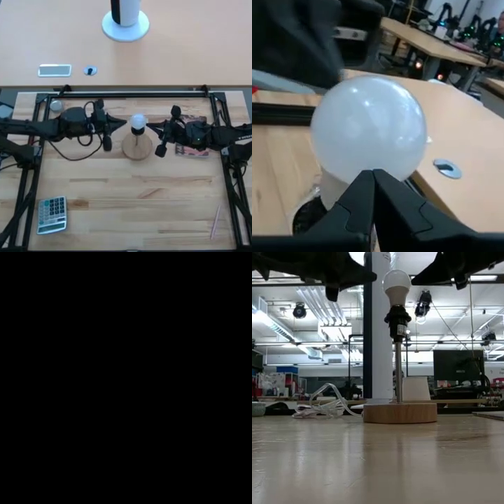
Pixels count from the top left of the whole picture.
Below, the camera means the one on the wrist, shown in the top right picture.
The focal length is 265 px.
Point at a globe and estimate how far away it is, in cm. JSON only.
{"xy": [369, 129], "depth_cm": 11.6}
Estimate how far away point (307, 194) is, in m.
0.46
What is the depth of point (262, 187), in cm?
44.2
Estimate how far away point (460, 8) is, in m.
4.19
